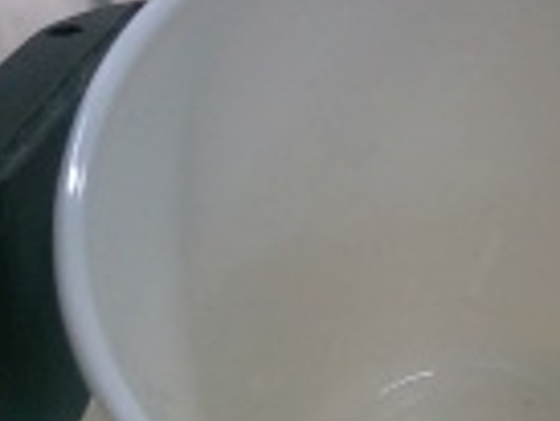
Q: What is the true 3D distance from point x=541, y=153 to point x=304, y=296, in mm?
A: About 42 millimetres, straight-line.
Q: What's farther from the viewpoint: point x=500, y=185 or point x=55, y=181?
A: It's point x=500, y=185.
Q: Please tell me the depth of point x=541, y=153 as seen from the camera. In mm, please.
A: Maybe 131 millimetres.
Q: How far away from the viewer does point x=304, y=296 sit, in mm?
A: Close to 134 millimetres.
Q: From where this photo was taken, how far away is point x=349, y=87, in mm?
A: Maybe 120 millimetres.
